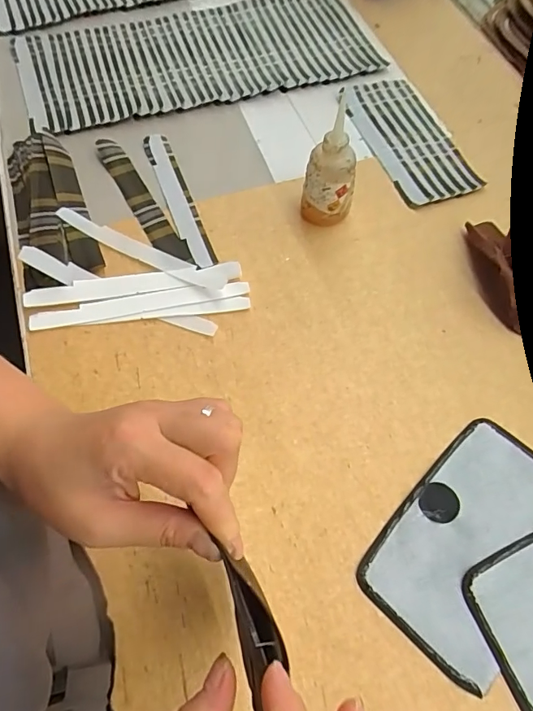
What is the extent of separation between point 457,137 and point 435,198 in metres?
0.14

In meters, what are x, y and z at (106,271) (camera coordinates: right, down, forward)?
(-0.199, -0.105, 0.568)

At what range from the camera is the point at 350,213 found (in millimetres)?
600

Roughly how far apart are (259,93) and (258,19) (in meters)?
0.19

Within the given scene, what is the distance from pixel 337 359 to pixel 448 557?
0.23m

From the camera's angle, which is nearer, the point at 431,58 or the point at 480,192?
the point at 480,192

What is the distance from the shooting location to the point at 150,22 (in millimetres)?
774

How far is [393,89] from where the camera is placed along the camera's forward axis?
0.70 m

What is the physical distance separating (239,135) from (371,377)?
422 mm

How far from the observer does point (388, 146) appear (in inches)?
25.91

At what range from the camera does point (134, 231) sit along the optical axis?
60.1 cm

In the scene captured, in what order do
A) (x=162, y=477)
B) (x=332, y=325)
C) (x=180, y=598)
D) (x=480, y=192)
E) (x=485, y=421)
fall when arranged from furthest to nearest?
(x=480, y=192)
(x=332, y=325)
(x=485, y=421)
(x=180, y=598)
(x=162, y=477)

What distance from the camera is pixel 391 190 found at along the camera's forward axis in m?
0.62

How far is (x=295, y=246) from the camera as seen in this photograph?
0.59m

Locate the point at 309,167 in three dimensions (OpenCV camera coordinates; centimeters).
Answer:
(5.2, -22.7, 54.9)

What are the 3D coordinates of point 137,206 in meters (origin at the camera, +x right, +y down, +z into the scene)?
(-0.175, -0.203, 0.618)

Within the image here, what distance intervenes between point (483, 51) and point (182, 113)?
0.49 m

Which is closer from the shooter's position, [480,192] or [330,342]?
[330,342]

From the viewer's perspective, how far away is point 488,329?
0.54m

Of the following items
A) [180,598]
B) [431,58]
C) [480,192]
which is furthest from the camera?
[431,58]

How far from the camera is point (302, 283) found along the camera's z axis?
567mm

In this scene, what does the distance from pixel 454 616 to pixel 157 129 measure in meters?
0.72
